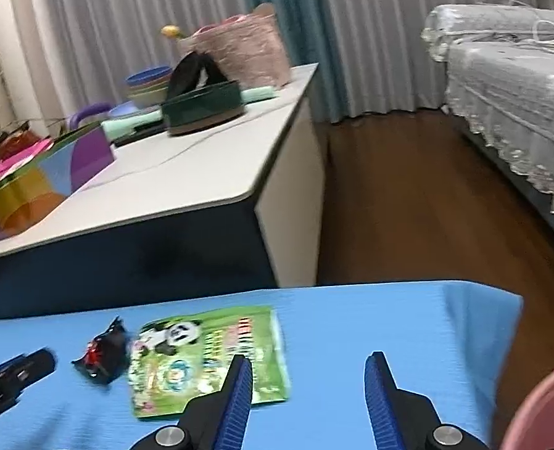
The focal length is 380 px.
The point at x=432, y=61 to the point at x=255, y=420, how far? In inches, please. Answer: 82.3
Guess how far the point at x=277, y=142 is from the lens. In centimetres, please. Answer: 42.5
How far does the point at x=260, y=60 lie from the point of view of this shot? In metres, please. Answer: 0.779
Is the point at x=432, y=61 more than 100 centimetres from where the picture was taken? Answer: yes
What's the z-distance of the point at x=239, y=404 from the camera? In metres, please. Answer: 0.095
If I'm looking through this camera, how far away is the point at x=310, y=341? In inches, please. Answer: 10.9
